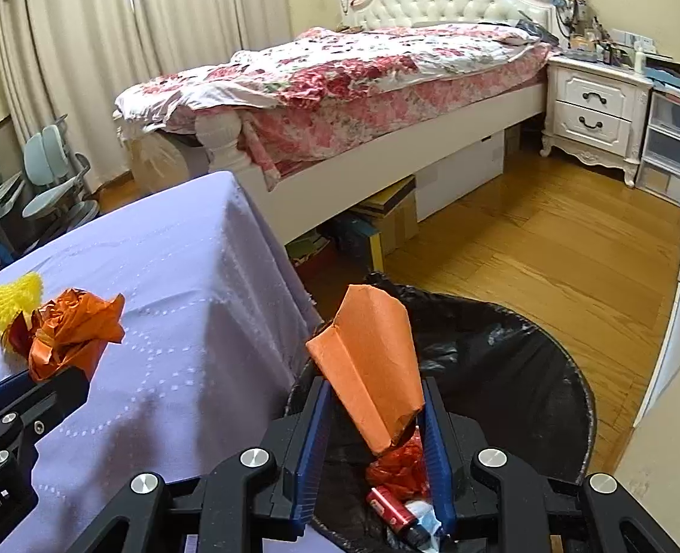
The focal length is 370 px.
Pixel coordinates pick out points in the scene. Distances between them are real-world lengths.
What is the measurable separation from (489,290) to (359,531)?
2.933 ft

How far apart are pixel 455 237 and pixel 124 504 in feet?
4.152

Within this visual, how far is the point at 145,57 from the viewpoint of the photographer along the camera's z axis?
218.9 cm

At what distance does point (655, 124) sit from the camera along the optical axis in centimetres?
111.3

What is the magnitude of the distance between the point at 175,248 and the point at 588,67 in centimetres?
178.0

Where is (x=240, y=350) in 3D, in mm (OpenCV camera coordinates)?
(-76, 54, 267)

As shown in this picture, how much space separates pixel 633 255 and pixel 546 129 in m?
0.878

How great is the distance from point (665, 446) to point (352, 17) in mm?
3238

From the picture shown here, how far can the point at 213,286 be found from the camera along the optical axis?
0.259m

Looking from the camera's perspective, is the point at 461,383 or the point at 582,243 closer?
the point at 461,383

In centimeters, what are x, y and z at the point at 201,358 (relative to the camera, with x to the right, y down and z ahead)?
(-8.2, 4.7, 20.3)

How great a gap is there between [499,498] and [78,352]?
163mm

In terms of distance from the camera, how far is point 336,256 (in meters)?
1.208

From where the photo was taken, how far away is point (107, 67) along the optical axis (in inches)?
79.98

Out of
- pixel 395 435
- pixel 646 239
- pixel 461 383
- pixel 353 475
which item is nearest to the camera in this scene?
pixel 395 435

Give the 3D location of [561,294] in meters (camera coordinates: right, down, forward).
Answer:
(0.647, 0.045, 0.945)

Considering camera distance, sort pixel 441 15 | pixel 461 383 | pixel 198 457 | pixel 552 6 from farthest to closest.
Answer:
pixel 441 15 > pixel 552 6 > pixel 461 383 > pixel 198 457

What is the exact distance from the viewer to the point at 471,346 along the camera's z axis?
357mm

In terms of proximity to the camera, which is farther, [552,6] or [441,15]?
[441,15]

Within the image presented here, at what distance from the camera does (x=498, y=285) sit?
1022 millimetres

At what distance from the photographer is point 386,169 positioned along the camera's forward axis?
104.8cm

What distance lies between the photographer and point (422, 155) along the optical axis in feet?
3.689
